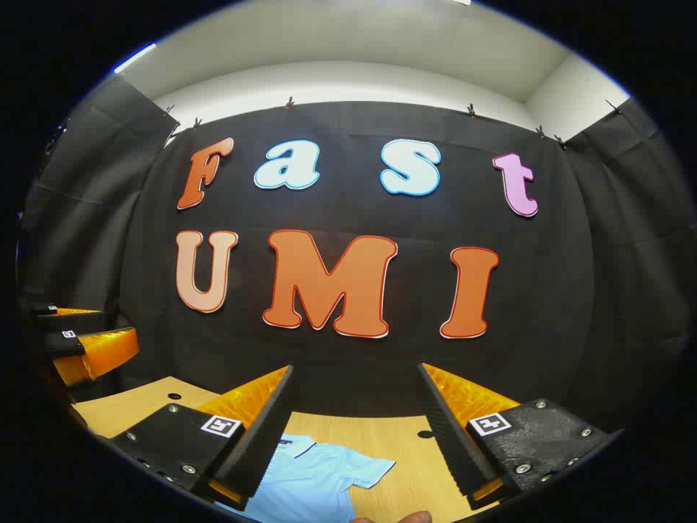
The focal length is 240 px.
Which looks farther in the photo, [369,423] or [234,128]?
[234,128]

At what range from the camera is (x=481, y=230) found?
0.609 meters

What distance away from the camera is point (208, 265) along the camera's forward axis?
0.653 meters

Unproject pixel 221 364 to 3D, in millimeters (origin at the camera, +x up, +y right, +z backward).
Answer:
(-377, -420, -611)

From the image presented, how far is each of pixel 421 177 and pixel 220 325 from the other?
798 millimetres

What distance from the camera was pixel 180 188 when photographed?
2.203ft

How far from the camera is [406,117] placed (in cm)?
66.3

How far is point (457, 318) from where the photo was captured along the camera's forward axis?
591 mm

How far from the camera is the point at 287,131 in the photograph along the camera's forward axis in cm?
68.7

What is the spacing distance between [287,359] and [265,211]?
503mm

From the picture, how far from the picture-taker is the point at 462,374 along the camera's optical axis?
0.585 m

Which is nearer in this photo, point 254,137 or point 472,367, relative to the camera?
point 472,367

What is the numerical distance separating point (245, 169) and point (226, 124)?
0.331 m

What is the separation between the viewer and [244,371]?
1.993ft

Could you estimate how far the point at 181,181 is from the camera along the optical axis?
2.213 feet

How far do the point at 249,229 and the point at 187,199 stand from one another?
1.061ft

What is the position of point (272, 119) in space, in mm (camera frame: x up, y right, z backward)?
(611, -290, -696)

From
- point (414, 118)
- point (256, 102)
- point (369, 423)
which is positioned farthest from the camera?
point (256, 102)

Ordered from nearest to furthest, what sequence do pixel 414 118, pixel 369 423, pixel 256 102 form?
pixel 369 423 < pixel 414 118 < pixel 256 102

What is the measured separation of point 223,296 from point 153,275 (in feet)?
1.036

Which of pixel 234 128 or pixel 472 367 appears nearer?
pixel 472 367

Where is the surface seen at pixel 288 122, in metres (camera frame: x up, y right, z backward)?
(0.575, -0.221, -0.688)

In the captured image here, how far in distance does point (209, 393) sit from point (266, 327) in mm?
411
